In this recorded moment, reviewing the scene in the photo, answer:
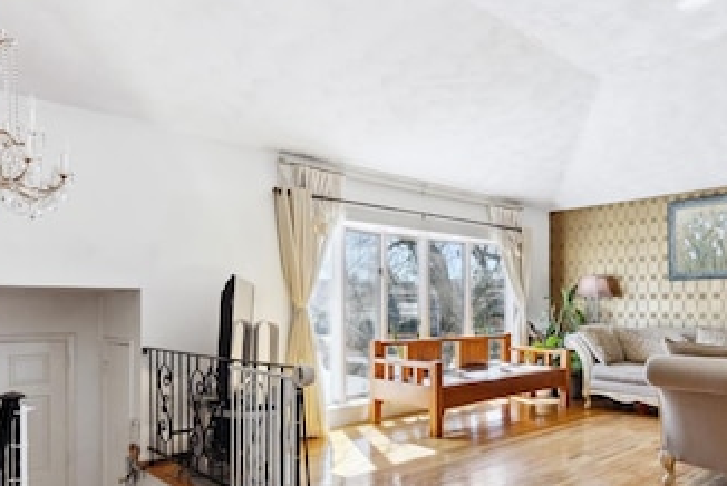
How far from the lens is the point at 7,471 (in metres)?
2.58

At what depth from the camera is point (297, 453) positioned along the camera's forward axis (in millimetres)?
2859

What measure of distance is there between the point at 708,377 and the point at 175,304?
12.4 feet

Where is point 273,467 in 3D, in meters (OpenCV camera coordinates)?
(-0.45, 1.19, 3.07)

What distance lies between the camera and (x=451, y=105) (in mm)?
5076

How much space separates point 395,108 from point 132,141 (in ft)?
6.46

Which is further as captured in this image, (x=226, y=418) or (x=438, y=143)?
(x=438, y=143)

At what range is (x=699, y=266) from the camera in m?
5.96

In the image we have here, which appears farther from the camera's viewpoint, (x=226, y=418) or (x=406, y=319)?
(x=406, y=319)

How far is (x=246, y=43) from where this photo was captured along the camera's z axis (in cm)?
414

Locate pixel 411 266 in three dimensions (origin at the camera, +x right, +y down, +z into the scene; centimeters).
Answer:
(58, 28, 640)

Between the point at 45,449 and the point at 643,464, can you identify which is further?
the point at 45,449

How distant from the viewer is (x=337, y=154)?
18.1ft

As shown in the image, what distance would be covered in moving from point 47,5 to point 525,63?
3154 millimetres

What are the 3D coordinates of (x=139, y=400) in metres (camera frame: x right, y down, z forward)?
(-1.58, 1.18, 4.51)

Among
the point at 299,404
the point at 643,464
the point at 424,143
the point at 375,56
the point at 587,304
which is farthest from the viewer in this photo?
the point at 587,304

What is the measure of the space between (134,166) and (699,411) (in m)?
4.22

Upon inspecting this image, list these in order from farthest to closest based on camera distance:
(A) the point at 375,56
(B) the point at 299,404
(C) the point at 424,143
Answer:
(C) the point at 424,143 > (A) the point at 375,56 > (B) the point at 299,404

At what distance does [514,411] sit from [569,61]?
11.4 feet

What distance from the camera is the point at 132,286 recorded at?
4551mm

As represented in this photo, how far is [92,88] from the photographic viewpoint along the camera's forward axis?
4340 mm

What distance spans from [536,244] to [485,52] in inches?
145

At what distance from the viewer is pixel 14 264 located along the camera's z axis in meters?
4.16
